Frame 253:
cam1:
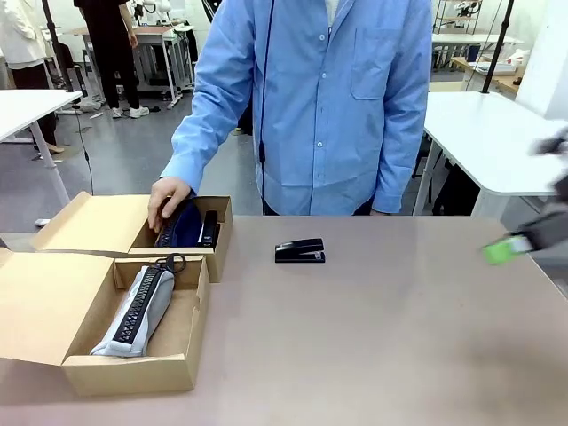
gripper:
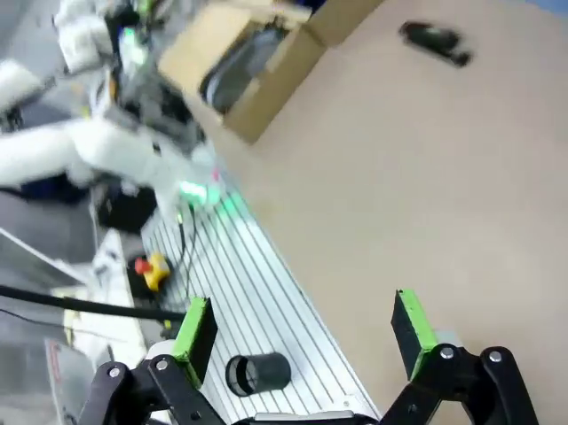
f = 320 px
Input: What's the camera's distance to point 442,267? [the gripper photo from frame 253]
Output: It's roughly 34.3 centimeters from the lens.
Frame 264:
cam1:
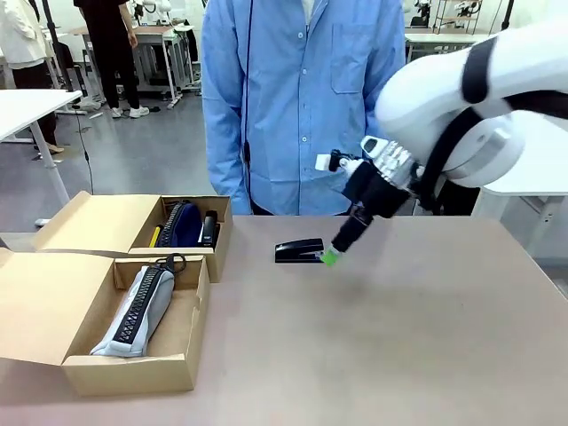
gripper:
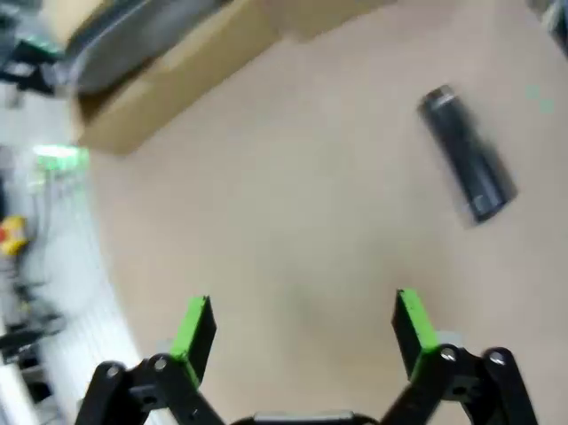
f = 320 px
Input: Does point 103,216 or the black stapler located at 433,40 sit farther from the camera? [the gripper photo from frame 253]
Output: Point 103,216 is further away.
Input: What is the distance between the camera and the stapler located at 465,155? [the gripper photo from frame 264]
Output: 22.5 centimeters from the camera.
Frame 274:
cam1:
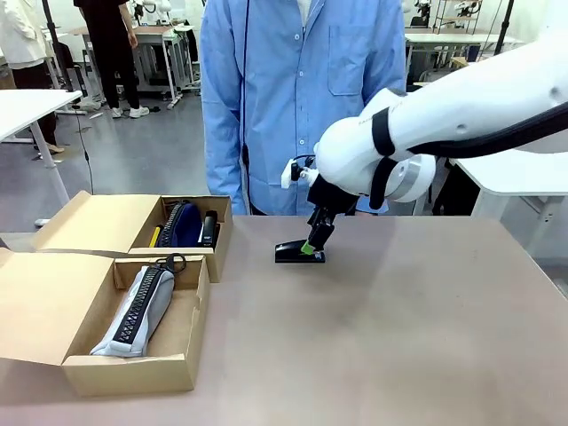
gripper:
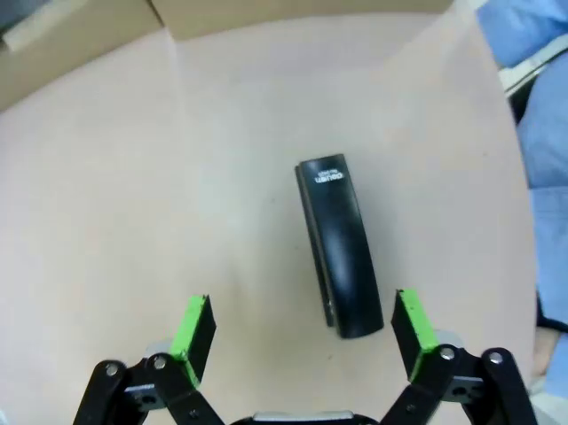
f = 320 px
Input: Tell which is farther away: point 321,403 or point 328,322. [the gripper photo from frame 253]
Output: Point 321,403 is further away.
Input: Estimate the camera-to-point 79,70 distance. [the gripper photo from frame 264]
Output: That's 28.2 centimeters.
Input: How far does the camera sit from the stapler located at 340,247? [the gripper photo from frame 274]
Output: I'd estimate 18.3 centimeters.
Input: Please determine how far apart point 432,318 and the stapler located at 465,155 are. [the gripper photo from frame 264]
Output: Somewhere around 14.6 centimeters.
